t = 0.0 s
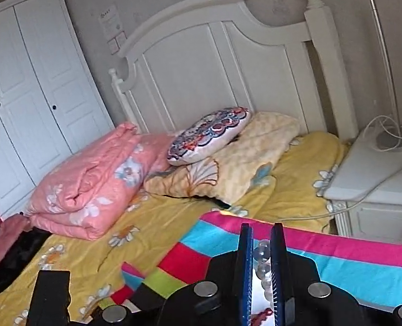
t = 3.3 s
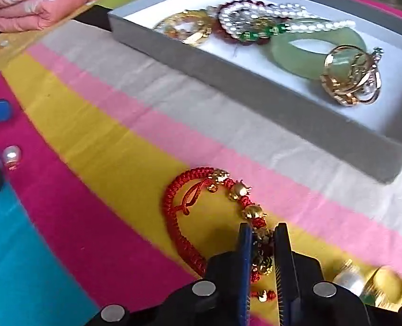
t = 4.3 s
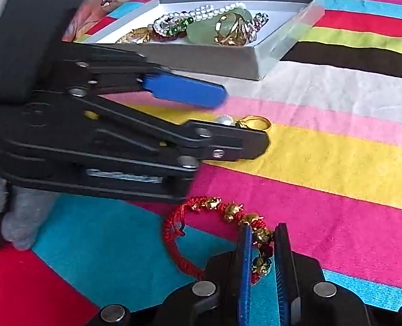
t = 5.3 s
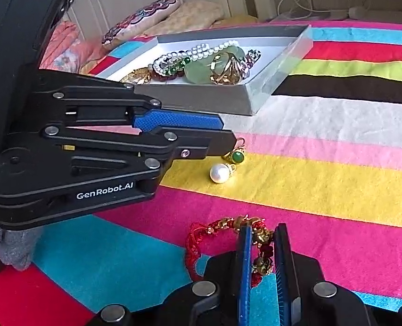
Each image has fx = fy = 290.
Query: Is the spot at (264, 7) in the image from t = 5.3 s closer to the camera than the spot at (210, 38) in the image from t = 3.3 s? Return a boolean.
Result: false
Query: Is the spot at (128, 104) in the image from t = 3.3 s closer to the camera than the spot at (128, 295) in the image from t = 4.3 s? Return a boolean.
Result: false
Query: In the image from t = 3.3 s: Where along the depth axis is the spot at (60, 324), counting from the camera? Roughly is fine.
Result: ~12cm
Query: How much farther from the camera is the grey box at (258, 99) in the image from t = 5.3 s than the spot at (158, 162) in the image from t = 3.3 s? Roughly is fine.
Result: 8cm
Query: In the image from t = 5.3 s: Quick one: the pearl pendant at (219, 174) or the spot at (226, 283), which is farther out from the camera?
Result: the pearl pendant at (219, 174)
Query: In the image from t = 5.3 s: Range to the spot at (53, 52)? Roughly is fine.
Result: ~114cm
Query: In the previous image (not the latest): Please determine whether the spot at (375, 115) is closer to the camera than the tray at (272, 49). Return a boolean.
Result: true
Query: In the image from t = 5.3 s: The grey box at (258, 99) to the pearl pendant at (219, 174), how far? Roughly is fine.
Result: ~9cm
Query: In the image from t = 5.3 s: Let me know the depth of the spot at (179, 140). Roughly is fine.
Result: ~16cm
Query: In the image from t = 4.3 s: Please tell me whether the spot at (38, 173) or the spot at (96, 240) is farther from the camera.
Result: the spot at (96, 240)
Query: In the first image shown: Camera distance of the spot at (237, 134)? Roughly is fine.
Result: ~108cm
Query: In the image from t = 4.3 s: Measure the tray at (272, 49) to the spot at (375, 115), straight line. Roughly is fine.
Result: ~10cm
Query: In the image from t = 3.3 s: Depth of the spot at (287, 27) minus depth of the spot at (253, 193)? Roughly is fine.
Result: ~5cm
